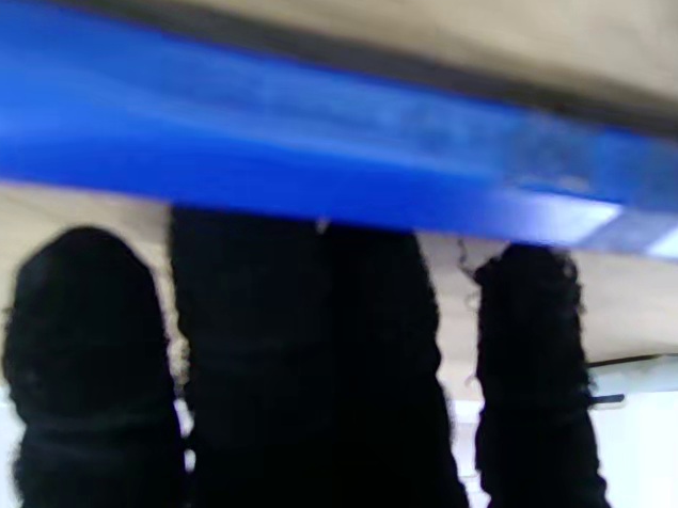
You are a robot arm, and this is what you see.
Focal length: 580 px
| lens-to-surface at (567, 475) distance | 4.1 inches. |
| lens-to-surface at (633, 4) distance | 1.7 inches. |
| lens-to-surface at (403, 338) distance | 3.4 inches. |
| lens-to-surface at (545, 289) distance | 4.1 inches. |
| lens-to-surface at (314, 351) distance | 3.0 inches. |
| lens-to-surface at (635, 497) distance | 9.4 inches. |
